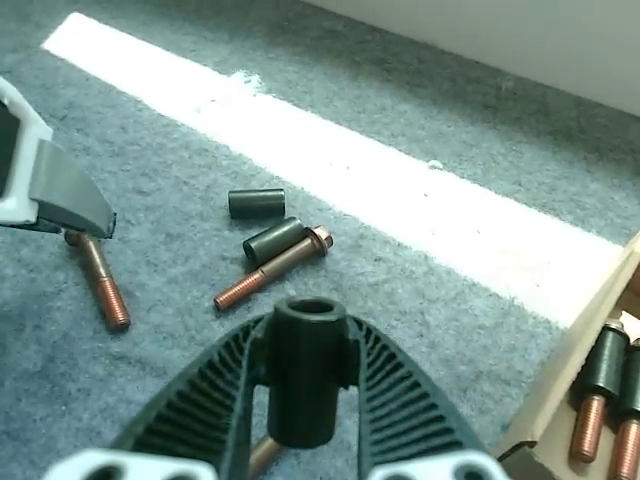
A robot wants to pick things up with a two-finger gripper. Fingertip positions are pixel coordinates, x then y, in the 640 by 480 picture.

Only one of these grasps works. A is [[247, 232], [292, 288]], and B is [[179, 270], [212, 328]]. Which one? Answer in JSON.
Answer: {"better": "A", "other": "misses"}

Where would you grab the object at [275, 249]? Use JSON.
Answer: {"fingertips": [[246, 232], [289, 291]]}

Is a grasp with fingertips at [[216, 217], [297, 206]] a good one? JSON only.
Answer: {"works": true}

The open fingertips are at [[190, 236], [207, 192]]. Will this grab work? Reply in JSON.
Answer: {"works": false, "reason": "misses"}

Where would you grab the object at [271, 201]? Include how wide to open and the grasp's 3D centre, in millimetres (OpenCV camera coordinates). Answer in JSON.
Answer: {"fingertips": [[191, 214], [319, 205]], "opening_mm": 80, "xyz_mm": [-47, -20, 285]}

